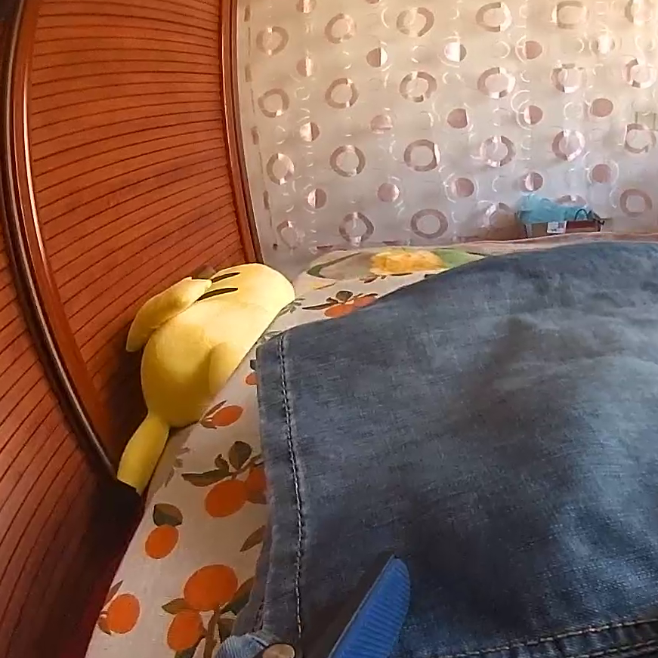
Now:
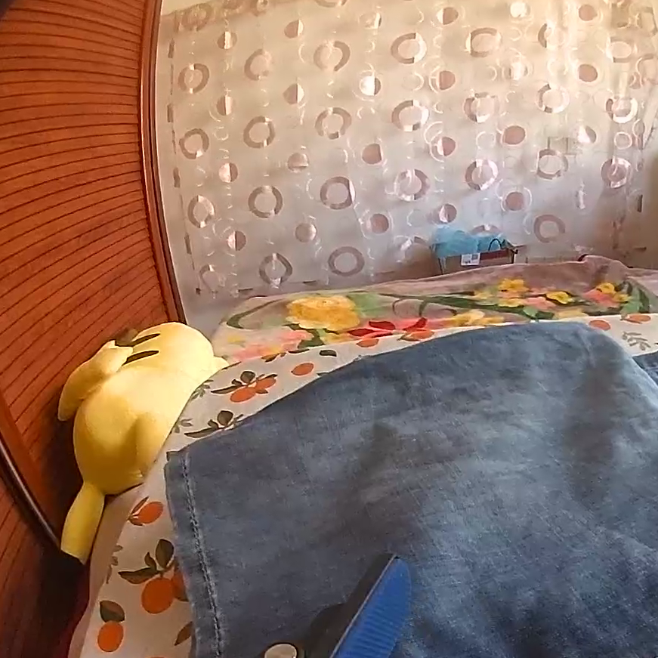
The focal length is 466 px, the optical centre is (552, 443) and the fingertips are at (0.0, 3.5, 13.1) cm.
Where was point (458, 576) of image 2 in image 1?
[622, 467]
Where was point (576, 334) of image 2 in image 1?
out of view
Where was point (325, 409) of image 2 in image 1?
[456, 297]
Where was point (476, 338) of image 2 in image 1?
[616, 248]
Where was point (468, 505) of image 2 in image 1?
[626, 398]
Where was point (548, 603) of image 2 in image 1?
out of view
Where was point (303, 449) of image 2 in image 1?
[427, 336]
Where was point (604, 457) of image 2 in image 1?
out of view
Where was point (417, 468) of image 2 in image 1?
[562, 361]
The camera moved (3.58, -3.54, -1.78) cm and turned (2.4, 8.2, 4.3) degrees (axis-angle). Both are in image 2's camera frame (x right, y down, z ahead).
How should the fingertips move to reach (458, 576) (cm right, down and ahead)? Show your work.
Same point in image 1: (622, 467)
Lens distortion: small
With the camera's turn undone = (622, 467) rotated by (-2.4, -8.2, -4.3) degrees = (557, 483)
Shift in x = 557 - 458 = 99 px
Pixels from centre = 557 - 552 = 5 px
Depth = (focal length * move right - pixels from centre * move ahead) / shift = (466 * 3.58 - 5 * (-1.78)) / 99 = (1668.28 - (-8.9)) / 99 = 1677.18 / 99 = 16.9 cm
Right of the camera: about -3.6 cm
Down from the camera: about 5.1 cm
Offset = (right, down, depth) - fingertips = (-3.6, 5.1, 16.9) - (0.0, 3.5, 13.1) = (-3.6, 1.6, 3.8) cm
Would the fingertips close on that exact spot? no
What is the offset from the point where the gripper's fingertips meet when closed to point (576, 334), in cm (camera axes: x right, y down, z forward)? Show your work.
Same point in image 1: out of view, so can't triangulate
Depth: about 28.3 cm
Right of the camera: about 1.5 cm
Down from the camera: about -6.8 cm
Offset = (right, down, depth) - fingertips = (1.5, -6.8, 28.3) - (0.0, 3.5, 13.1) = (1.5, -10.3, 15.2) cm
Would the fingertips close on that exact spot? no
